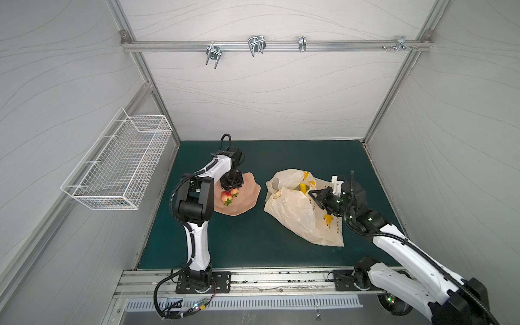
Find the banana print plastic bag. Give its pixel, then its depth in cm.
(289, 198), 76.4 cm
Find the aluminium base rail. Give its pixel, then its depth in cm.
(313, 282), 76.6 cm
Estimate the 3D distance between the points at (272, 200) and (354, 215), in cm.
32.9
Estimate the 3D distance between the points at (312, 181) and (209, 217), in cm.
45.1
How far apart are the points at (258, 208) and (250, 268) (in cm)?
23.8
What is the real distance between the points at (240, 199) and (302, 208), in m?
0.335
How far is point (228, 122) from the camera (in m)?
1.168
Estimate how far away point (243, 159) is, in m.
0.899
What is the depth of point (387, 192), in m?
1.076
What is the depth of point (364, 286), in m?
0.674
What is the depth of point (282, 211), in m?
0.791
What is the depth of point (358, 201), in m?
0.587
